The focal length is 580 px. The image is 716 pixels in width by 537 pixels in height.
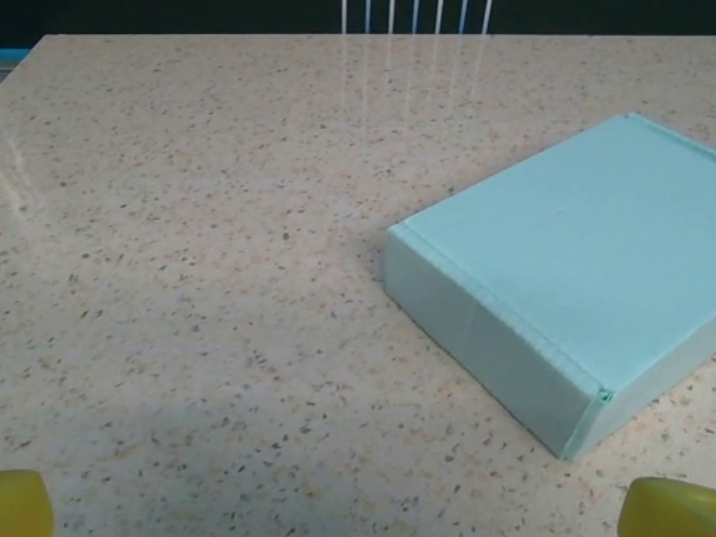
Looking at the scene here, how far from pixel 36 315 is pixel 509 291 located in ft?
0.665

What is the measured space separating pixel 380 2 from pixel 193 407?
359 mm

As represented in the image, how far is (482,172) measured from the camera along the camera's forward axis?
334 mm

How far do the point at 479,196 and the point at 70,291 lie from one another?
19.0 cm

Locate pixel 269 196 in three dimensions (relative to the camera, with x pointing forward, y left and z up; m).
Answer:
(0.315, 0.049, 0.039)

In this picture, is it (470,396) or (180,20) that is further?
(180,20)

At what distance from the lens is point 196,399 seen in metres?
0.221

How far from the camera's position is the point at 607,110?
0.386 metres

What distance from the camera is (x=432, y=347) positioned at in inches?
9.53

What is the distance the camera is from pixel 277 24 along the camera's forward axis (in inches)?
18.28

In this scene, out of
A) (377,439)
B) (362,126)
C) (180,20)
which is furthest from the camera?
(180,20)

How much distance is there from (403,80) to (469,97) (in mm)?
48

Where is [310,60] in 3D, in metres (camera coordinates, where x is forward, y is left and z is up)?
(0.435, 0.036, 0.155)

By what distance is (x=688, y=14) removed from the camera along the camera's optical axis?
461 millimetres

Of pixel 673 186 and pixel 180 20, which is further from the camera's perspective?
pixel 180 20

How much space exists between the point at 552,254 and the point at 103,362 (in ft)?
0.607

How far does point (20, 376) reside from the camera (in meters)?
0.226

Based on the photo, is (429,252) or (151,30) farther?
(151,30)

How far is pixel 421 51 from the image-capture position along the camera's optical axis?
0.447 meters

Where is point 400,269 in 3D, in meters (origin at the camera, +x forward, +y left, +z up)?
(0.240, -0.017, 0.000)

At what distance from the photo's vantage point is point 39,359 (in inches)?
9.13

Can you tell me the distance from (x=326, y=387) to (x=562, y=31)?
37.9 cm

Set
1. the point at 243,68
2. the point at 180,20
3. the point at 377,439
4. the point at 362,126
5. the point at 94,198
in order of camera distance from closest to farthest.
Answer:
the point at 377,439, the point at 94,198, the point at 362,126, the point at 243,68, the point at 180,20
